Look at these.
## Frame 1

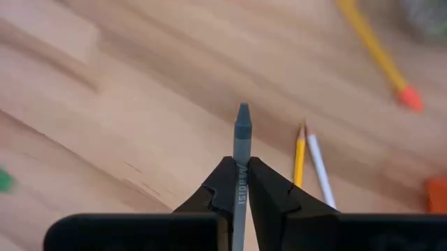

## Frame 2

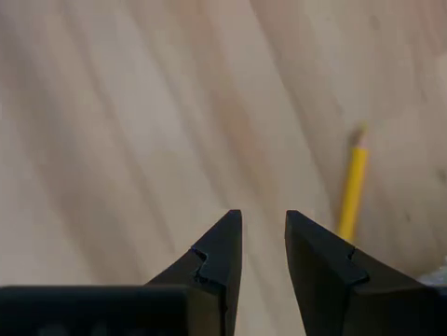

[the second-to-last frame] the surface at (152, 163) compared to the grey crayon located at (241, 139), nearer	The grey crayon located at (241, 139)
